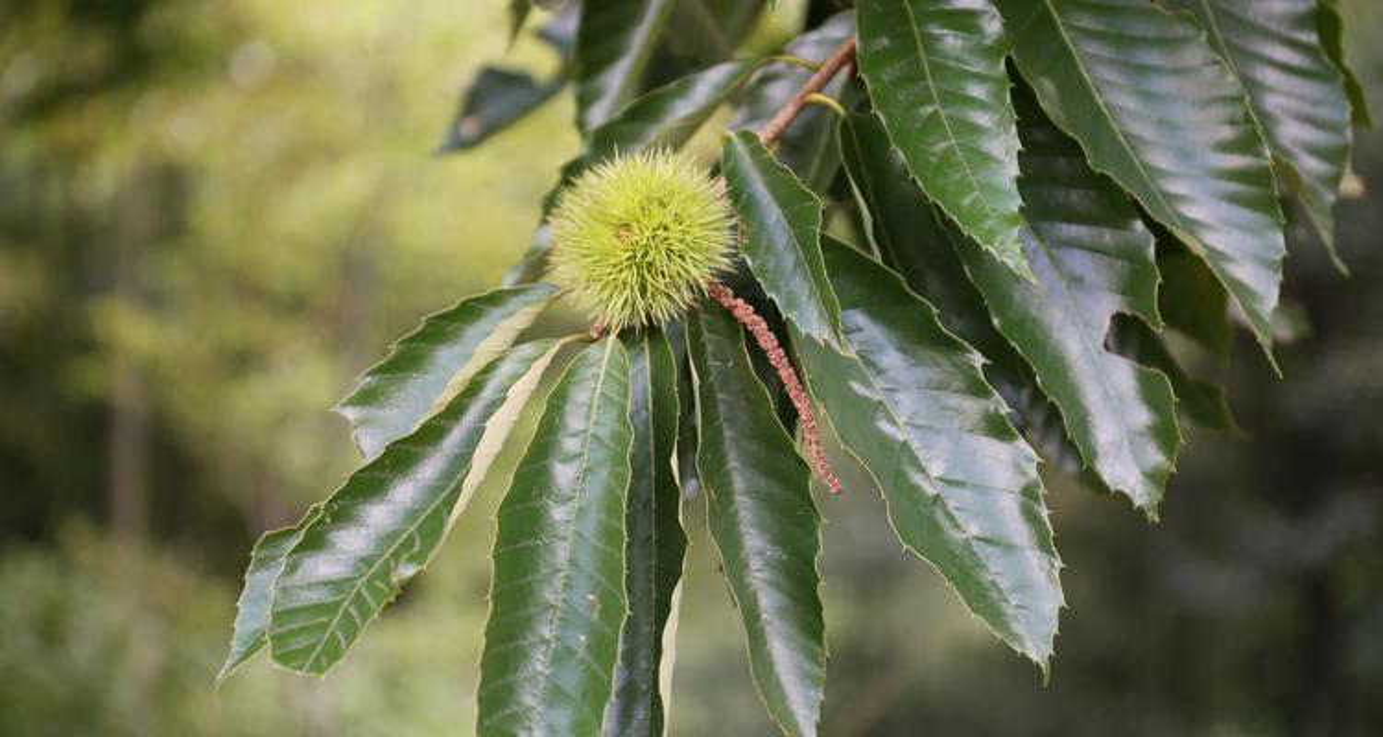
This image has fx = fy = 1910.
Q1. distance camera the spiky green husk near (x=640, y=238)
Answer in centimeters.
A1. approx. 59.3 centimeters

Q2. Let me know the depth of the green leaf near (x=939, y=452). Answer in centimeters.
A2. approx. 54.9 centimeters

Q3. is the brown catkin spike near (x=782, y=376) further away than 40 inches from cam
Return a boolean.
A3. false

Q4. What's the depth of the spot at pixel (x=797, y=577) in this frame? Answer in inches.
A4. approx. 21.8 inches

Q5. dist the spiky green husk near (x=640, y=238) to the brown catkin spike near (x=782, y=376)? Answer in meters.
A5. approx. 0.067 meters

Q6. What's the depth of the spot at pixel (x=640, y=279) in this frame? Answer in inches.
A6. approx. 23.2 inches

